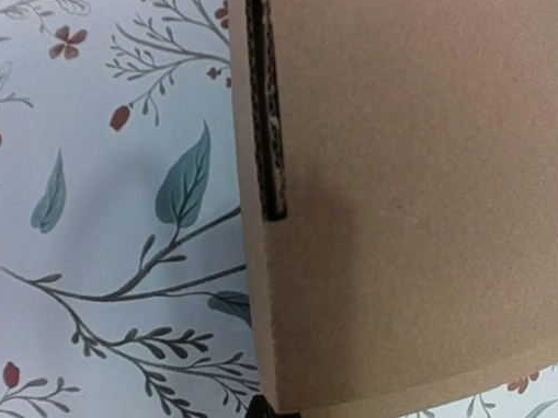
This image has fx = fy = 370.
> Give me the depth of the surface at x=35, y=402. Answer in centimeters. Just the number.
10.3
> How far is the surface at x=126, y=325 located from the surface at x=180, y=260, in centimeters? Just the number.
2.8
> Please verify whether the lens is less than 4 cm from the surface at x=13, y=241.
No.
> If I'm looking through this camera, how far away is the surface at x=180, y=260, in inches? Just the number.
4.3
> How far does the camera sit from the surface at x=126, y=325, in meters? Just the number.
0.107
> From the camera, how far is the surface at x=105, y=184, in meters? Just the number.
0.106
